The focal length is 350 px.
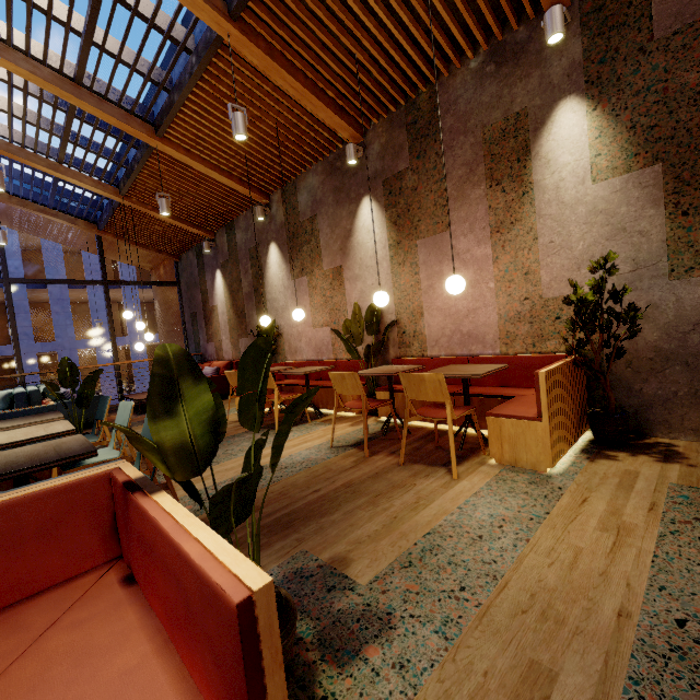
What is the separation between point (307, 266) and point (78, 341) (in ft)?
77.4

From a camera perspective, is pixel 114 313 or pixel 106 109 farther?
pixel 114 313

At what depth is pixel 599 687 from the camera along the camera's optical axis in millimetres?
1161

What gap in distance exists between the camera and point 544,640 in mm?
1349

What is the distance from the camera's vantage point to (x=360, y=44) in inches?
163

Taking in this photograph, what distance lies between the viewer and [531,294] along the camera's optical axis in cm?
382

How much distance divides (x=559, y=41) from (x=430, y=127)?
4.93 ft

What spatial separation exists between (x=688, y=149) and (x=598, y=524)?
10.1 ft

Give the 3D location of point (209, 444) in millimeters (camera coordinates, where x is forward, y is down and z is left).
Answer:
(1208, 327, 485)

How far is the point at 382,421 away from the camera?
479 centimetres

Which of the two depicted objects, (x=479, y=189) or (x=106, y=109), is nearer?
(x=479, y=189)

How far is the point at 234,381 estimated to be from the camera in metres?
5.58

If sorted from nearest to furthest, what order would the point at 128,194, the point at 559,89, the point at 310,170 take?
the point at 559,89 → the point at 310,170 → the point at 128,194

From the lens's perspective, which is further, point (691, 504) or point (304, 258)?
point (304, 258)

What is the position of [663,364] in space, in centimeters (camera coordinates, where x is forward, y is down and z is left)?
(311, 13, -279)

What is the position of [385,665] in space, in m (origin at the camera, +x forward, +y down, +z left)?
(1.32, 1.19, -0.13)

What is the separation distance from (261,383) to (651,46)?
4.23m

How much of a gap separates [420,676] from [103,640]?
41.6 inches

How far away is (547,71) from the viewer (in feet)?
11.4

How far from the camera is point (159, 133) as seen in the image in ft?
18.6

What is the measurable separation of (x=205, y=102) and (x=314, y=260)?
108 inches

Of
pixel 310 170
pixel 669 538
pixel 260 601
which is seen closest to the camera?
pixel 260 601

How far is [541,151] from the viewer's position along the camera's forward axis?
11.8 ft
